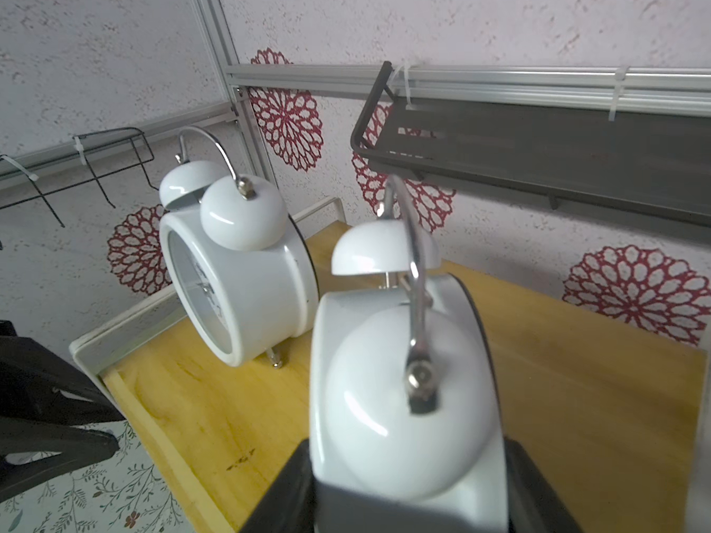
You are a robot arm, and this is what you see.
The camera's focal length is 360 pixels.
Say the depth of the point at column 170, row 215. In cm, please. about 18.6 cm
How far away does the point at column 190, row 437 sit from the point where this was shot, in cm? about 19.3 cm
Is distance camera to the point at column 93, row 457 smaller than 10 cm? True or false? false
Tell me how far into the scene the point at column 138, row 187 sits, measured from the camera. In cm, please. about 69.8 cm
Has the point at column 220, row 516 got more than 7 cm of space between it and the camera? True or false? true
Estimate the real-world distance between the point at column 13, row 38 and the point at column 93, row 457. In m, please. about 0.587 m
